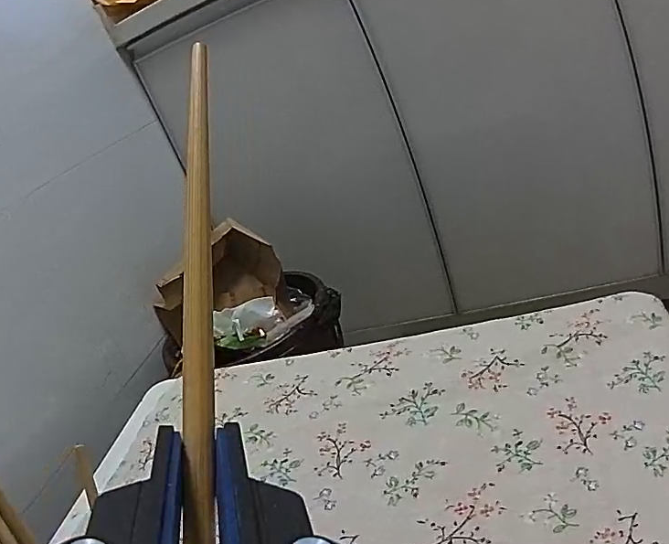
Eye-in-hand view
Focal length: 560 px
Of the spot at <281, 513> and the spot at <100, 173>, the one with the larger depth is the spot at <100, 173>.
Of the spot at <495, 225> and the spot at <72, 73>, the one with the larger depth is the spot at <495, 225>.
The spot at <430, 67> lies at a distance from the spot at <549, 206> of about 0.293 meters.
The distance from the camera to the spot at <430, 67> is 0.825 meters.
